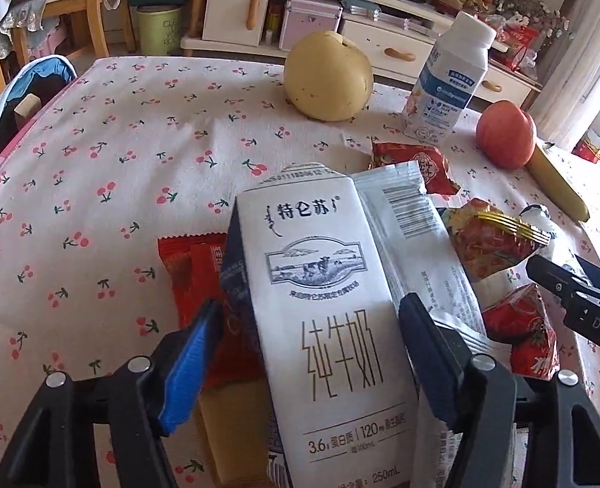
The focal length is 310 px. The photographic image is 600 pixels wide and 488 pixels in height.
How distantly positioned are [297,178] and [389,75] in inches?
53.82

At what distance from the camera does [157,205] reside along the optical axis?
0.184 metres

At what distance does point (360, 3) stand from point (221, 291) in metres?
1.343

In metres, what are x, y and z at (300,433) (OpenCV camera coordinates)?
(0.000, 0.059, 0.084)

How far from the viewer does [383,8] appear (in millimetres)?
1026

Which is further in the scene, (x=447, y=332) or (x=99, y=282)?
(x=99, y=282)

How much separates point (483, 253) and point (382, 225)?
6.7 centimetres

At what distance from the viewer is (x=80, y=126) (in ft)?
0.694

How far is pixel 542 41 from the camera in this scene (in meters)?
1.040

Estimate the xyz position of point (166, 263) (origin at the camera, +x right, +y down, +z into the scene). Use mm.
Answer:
(-68, 10, 148)

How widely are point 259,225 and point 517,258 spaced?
15.9 centimetres

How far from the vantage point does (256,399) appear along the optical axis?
0.126 metres

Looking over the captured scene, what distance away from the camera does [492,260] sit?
163mm

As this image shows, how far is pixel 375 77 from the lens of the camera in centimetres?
126.8

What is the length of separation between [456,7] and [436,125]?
1.355 m

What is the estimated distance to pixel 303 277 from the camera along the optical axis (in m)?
0.102

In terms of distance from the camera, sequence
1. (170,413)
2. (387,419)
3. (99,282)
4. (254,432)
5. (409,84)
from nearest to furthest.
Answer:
(170,413)
(387,419)
(254,432)
(99,282)
(409,84)

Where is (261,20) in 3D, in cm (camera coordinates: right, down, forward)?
(-16.1, -87.3, 99.9)

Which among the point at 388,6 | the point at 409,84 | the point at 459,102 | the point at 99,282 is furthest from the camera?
the point at 409,84

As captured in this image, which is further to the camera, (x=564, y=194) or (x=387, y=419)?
(x=564, y=194)

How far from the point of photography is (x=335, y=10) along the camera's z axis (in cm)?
95.1

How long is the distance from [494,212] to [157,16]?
4.646 feet

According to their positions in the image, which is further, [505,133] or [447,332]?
[505,133]
